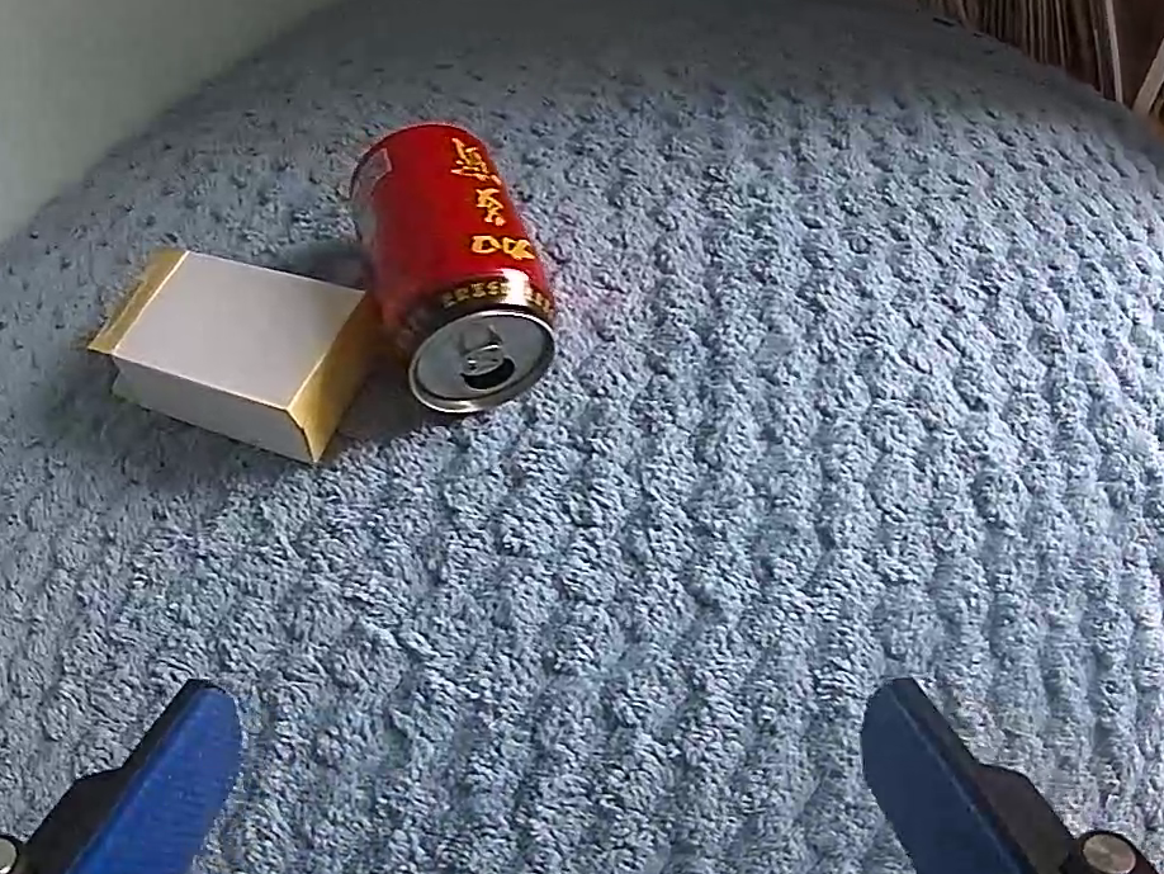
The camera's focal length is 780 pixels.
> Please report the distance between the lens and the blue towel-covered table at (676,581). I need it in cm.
23.5 cm
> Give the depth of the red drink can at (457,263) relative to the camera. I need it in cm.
23.8 cm
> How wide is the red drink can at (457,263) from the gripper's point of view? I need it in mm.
56 mm
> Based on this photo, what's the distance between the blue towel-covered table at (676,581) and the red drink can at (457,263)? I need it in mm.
121 mm
